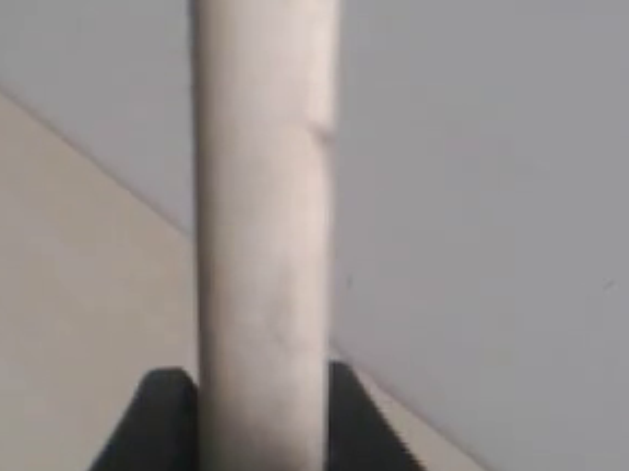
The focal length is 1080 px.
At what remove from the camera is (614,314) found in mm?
403

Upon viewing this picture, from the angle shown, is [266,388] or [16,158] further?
[16,158]

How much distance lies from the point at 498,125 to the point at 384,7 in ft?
0.195

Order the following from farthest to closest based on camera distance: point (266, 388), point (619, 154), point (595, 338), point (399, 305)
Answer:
1. point (399, 305)
2. point (595, 338)
3. point (619, 154)
4. point (266, 388)

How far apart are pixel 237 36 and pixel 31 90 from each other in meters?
0.517

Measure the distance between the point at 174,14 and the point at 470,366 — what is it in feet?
0.646

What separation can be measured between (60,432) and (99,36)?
0.605ft

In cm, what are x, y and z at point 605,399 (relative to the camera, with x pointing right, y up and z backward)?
(11.0, -6.1, -42.7)

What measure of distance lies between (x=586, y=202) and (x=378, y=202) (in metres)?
0.093

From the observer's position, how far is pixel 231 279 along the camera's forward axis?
0.078 metres

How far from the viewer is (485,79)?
38.3cm

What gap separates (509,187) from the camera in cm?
40.2

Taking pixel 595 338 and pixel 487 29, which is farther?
pixel 595 338

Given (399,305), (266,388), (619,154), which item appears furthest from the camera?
(399,305)

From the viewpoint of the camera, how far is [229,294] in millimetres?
79

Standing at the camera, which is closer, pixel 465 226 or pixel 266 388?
pixel 266 388

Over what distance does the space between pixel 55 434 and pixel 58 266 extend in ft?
0.300

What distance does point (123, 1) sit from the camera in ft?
1.577

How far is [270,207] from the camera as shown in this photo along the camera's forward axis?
0.076 metres

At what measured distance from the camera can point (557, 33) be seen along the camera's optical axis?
1.168 ft

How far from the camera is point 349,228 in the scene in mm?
466

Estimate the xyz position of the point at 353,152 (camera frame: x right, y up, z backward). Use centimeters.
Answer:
(1.6, 3.4, -44.1)

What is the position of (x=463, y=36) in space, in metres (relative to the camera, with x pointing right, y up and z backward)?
(0.052, 0.070, -0.379)
